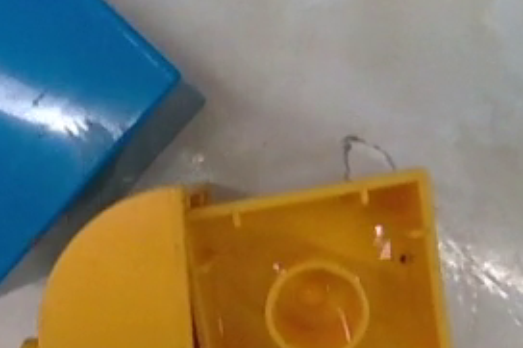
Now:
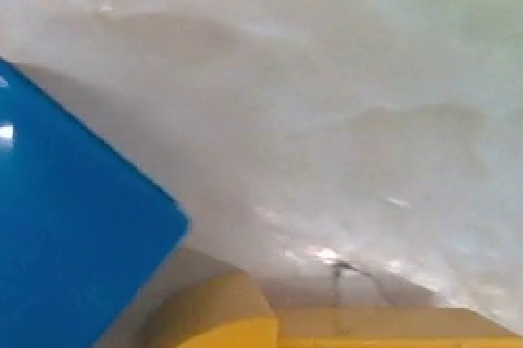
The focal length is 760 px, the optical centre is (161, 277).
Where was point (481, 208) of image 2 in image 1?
[494, 81]
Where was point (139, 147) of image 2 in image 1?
[159, 26]
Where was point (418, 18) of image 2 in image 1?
out of view
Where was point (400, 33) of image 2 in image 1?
out of view
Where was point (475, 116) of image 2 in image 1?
out of view
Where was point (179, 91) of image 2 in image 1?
out of view
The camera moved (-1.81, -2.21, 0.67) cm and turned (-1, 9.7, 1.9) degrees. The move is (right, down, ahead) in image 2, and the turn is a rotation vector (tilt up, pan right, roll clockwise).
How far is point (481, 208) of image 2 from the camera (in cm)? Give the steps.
In image 1: (494, 81)
Lens distortion: small
Corrected for the turn = (494, 81) rotated by (1, -9.7, -1.9) degrees = (345, 70)
Disparity in y = 70 − 208 = -138 px
Pixels from centre = 70 − 277 = -207 px
Depth = (focal length × move down − pixels from centre × move ahead) ÷ disparity = (760 × (-2.21) − (-207) × 0.67) ÷ (-138) = (-1679.6 − (-138.69)) ÷ (-138) = -1540.91 ÷ (-138) = 11.2 cm
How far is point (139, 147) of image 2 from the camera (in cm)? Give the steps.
In image 1: (159, 26)
Lens distortion: small
Corrected for the turn = (159, 26) rotated by (1, -9.7, -1.9) degrees = (20, 9)
Disparity in y = 9 − 147 = -138 px
Pixels from centre = 9 − 277 = -268 px
Depth = (focal length × move down − pixels from centre × move ahead) ÷ disparity = (760 × (-2.21) − (-268) × 0.67) ÷ (-138) = (-1679.6 − (-179.56)) ÷ (-138) = -1500.04 ÷ (-138) = 10.9 cm
